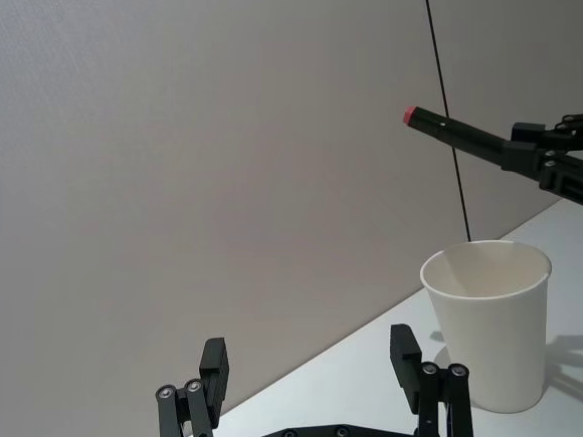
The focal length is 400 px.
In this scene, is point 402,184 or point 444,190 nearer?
point 402,184

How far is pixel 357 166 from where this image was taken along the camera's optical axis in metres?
0.44

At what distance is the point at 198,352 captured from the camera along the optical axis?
1.229 ft

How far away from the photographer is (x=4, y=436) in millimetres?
306

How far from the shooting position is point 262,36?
36.4 centimetres

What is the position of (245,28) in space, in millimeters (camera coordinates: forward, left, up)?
(356, 42, 173)

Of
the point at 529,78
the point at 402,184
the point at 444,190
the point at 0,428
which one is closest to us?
the point at 0,428

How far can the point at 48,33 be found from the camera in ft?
0.94

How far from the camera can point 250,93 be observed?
36.6 cm

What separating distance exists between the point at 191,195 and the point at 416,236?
0.29m

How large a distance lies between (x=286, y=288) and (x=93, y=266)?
184mm

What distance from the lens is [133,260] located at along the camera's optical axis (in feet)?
1.10

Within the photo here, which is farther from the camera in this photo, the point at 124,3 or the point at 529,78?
the point at 529,78

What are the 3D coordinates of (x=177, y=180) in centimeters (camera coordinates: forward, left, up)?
(34.5, 9.9, 3.3)

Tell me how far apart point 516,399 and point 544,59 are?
491 millimetres

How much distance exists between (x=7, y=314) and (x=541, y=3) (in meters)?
0.72

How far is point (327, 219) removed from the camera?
1.397 ft

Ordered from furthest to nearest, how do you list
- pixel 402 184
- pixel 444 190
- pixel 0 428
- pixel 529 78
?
pixel 529 78, pixel 444 190, pixel 402 184, pixel 0 428

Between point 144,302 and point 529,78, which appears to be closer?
point 144,302

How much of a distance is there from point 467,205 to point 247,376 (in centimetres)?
35.7

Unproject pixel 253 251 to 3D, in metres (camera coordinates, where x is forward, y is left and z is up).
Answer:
(0.389, 0.037, -0.032)

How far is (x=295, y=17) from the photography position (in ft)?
1.24

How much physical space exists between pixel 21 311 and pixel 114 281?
0.221 ft
